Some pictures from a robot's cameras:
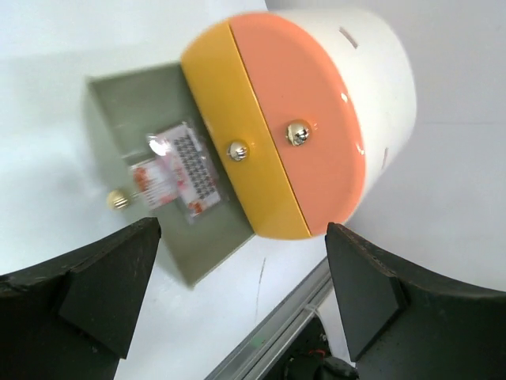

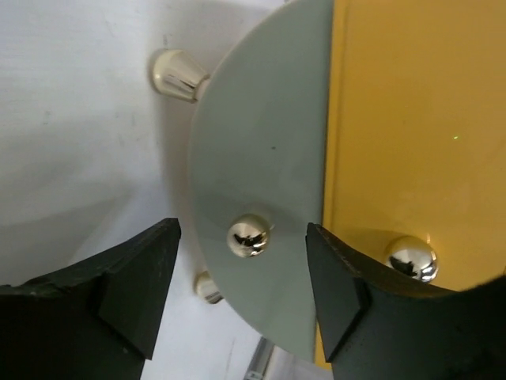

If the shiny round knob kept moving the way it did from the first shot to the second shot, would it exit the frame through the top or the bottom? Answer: the bottom
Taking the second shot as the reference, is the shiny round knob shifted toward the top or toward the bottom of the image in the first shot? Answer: toward the top
